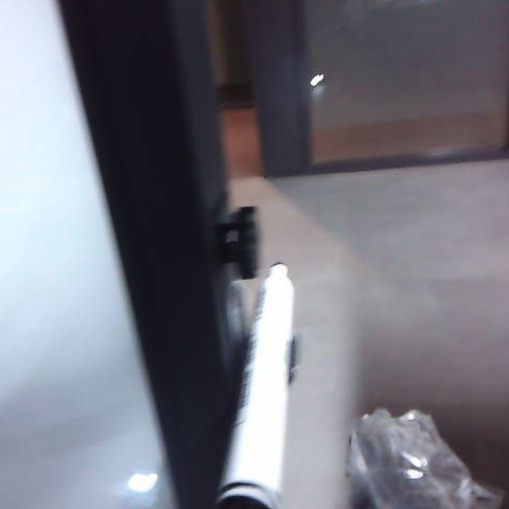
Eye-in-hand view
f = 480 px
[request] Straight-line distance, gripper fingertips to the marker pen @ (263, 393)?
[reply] 7 centimetres
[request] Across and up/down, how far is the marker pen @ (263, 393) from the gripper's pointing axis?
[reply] 3 centimetres right and 4 centimetres down
